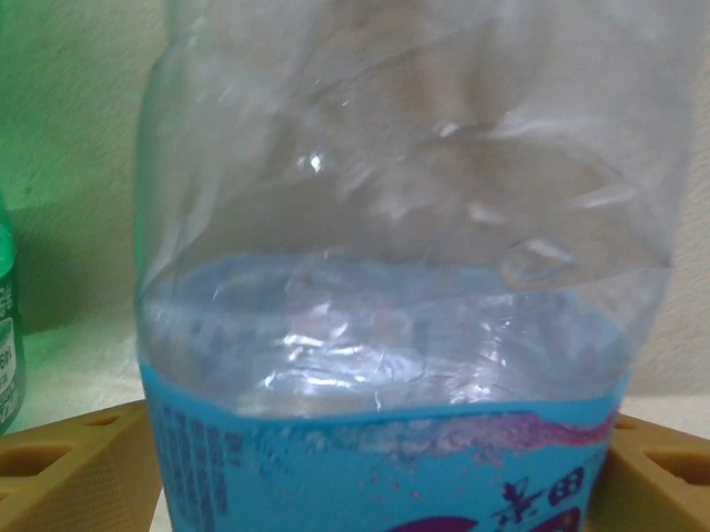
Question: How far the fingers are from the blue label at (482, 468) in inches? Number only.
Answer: 1.8

